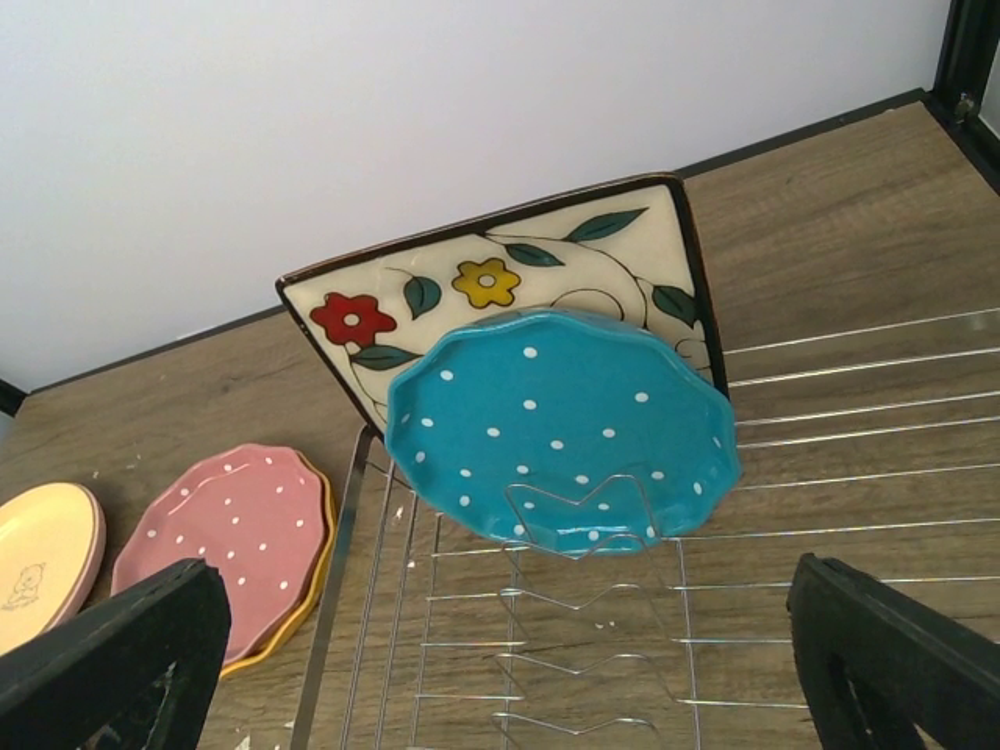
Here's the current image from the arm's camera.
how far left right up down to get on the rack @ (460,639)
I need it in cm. left 3.0 centimeters, then down 26.9 centimeters
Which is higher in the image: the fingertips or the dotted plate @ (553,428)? the dotted plate @ (553,428)
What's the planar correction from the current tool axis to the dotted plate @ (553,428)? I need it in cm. right 2.8 centimeters, then down 10.3 centimeters
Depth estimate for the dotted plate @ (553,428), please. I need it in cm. around 34.7 centimeters
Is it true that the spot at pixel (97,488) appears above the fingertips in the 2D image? yes
